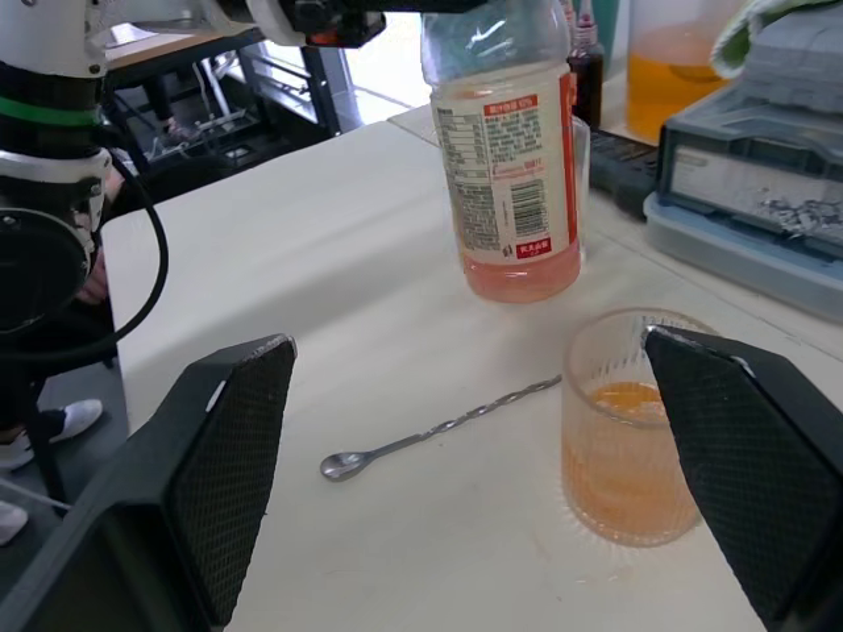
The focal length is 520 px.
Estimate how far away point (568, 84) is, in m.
0.29
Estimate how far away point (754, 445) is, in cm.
7.0
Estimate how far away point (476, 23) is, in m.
0.25
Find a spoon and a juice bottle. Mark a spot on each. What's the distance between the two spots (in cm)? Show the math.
Spoon: at (344, 466), depth ≈ 29.6 cm
Juice bottle: at (498, 163), depth ≈ 29.9 cm
Gap across the image ≈ 19.6 cm
Depth gap = 29.9 − 29.6 = 0.3 cm
Total distance = √(gap across the image² + depth gap²) = √(19.6² + 0.3²) = 19.6 cm
